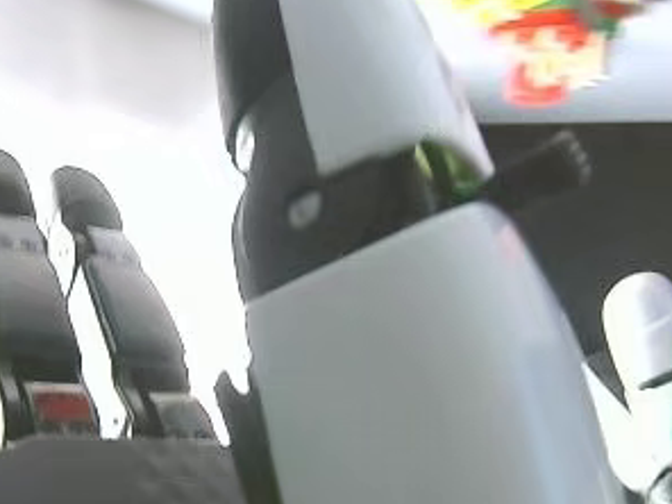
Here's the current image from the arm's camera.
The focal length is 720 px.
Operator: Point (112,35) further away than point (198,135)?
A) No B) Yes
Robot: A)
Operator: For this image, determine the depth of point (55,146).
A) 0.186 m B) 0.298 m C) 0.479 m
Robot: C)
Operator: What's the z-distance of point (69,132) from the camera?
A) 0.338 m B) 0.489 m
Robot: B)
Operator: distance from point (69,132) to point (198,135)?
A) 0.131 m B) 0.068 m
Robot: A)
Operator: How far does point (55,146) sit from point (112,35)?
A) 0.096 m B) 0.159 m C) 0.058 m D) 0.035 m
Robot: A)
